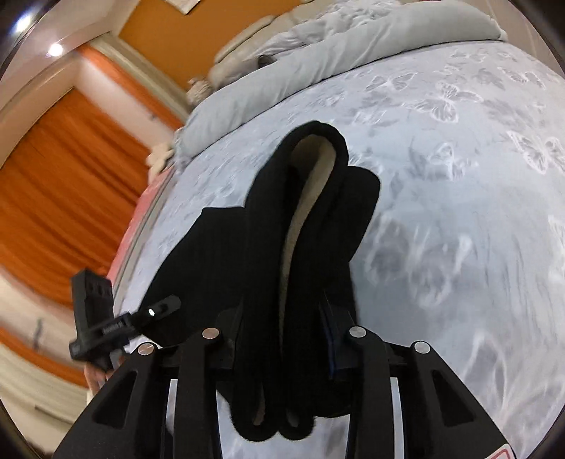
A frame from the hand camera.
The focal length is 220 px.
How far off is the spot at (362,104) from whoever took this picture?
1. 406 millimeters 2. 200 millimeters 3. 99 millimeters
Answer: 1. 406 millimeters
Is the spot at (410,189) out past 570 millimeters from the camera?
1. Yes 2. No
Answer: 2. No
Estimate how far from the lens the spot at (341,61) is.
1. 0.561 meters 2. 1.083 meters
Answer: 1. 0.561 meters
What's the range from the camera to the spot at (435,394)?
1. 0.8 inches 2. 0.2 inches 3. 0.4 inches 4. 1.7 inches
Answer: 4. 1.7 inches
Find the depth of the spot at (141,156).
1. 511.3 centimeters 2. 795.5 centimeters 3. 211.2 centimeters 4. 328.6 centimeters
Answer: 3. 211.2 centimeters
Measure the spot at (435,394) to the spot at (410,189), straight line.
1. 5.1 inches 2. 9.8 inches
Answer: 2. 9.8 inches
